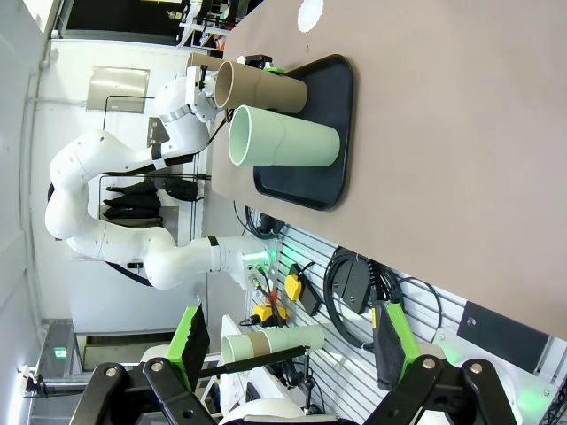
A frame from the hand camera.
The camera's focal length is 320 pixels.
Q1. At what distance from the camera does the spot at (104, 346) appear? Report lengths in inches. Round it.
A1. 164 in

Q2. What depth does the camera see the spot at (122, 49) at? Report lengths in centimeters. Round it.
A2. 337 cm

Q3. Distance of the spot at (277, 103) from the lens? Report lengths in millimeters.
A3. 557 mm

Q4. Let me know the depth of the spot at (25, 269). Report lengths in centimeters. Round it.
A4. 301 cm

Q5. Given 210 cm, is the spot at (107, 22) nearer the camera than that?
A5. no

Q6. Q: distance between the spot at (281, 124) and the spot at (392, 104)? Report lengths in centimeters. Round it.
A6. 16 cm

